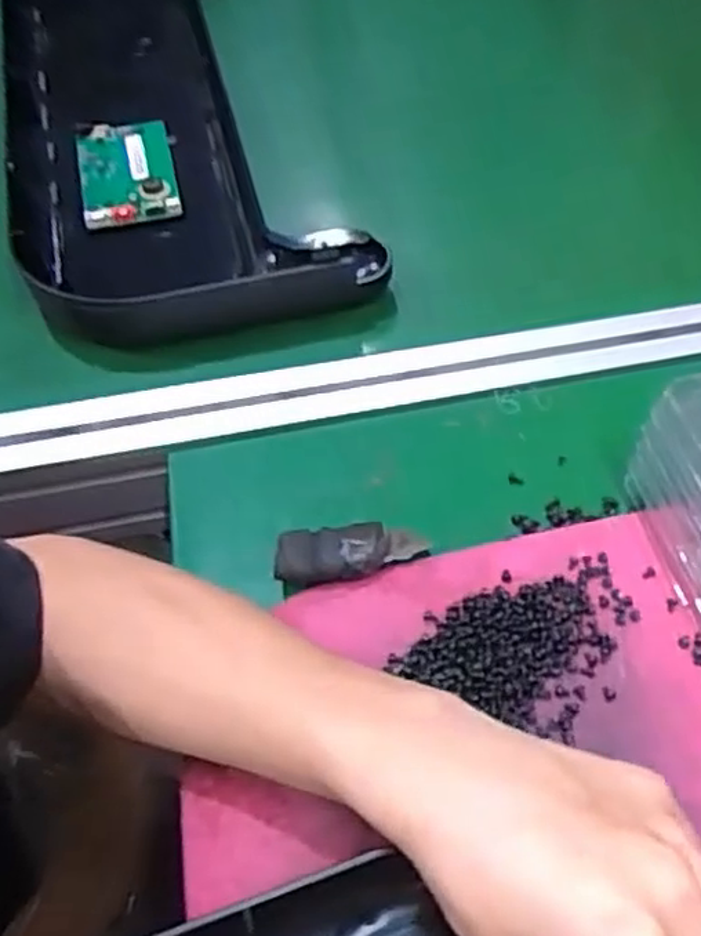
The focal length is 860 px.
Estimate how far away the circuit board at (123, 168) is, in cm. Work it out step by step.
Opposite edges: (120, 125), (133, 225)
Actual size ≈ 7.0 cm
Size in the image = √((133 − 120)² + (225 − 125)²) = 101 px
Depth = focal length × actual size / size in the image = 860 × 7.0 / 101 = 59.6 cm
